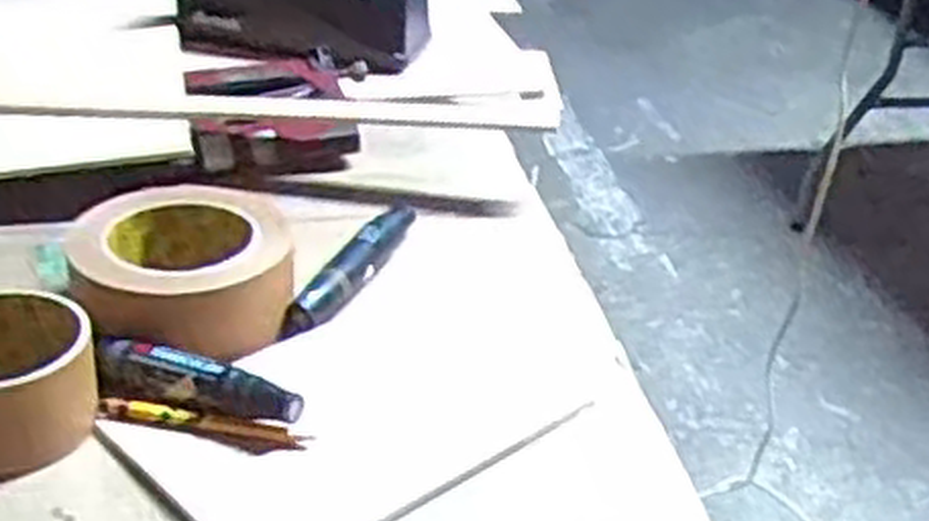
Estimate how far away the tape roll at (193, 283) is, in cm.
63.3
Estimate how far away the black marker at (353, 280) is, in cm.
68.8
